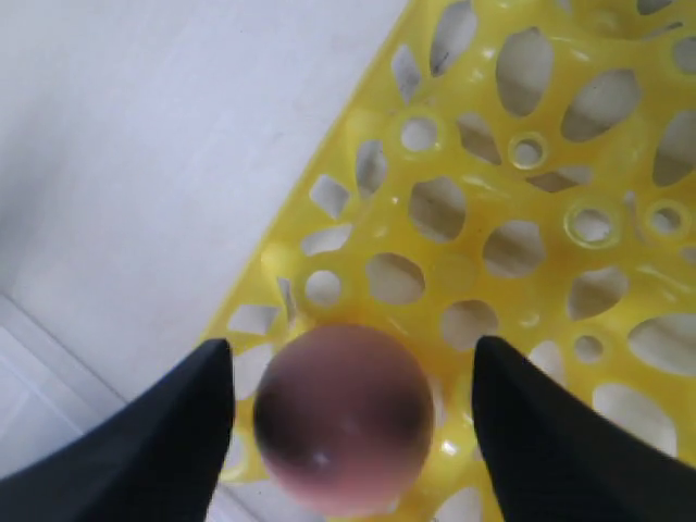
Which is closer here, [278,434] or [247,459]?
[278,434]

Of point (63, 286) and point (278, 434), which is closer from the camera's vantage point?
point (278, 434)

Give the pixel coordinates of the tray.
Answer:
(489, 218)

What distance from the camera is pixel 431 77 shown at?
15.5 cm

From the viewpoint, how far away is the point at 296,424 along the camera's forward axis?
0.11 metres

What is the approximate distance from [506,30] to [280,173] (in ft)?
0.28

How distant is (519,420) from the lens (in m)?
0.09

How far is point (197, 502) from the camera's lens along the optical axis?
0.10 metres

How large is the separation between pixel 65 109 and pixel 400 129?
141mm

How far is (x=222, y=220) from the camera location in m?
0.19

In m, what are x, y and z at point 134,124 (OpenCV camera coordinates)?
(-0.081, -0.043, 0.205)

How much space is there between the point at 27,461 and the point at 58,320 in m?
0.05

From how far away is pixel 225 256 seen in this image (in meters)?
0.19

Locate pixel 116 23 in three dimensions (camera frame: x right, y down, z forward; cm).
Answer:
(-9.1, -8.5, 21.4)

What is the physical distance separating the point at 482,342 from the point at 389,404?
0.077 feet

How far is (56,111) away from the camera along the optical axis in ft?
0.70

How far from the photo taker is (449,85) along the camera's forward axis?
0.500 feet
